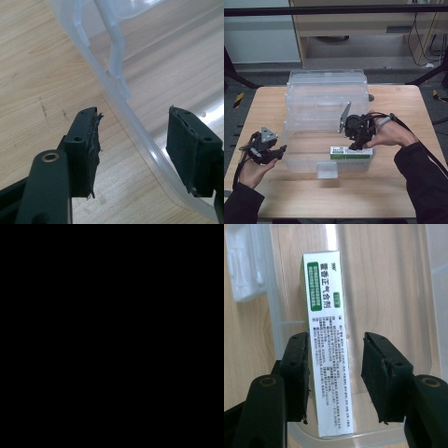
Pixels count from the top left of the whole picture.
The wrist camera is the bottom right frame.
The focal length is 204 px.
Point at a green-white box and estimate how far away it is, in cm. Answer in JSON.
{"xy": [330, 354], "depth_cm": 15.4}
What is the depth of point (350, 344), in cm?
25.1
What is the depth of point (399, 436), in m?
0.257
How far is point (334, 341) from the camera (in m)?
0.154
